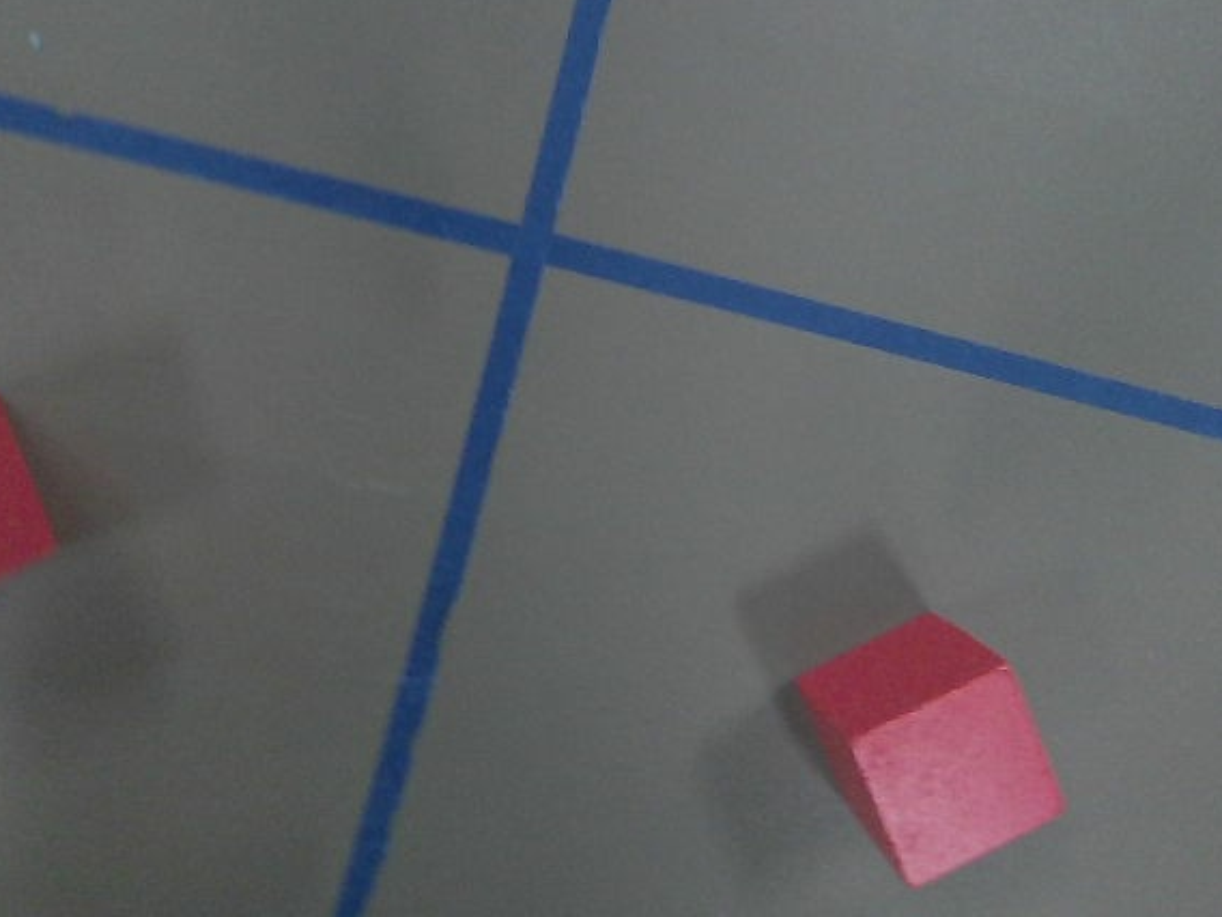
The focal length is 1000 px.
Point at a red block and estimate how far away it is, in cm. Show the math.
Position in the image: (921, 713)
Edges: (881, 638), (987, 852)
Size in the image = √((987 - 881)² + (852 - 638)²) = 239 px
Actual size ≈ 6.6 cm
Depth = focal length × actual size / size in the image = 1000 × 6.6 / 239 = 27.6 cm
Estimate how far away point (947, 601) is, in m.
0.319
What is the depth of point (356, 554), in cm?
28.9
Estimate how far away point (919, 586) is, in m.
0.317
